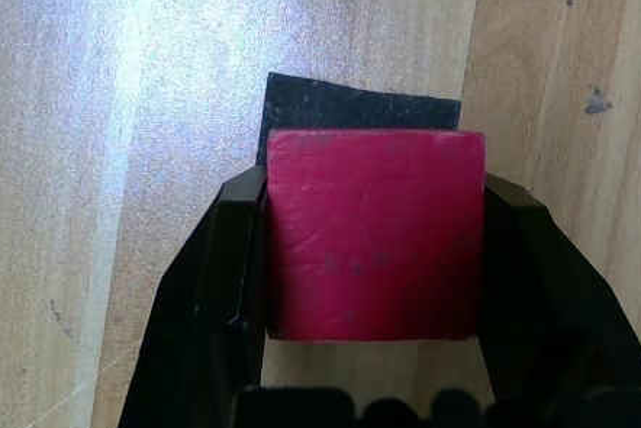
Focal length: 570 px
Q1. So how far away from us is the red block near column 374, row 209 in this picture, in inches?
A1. 4.2in from the camera.

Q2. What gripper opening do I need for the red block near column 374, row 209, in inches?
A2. The red block near column 374, row 209: about 1.6in.

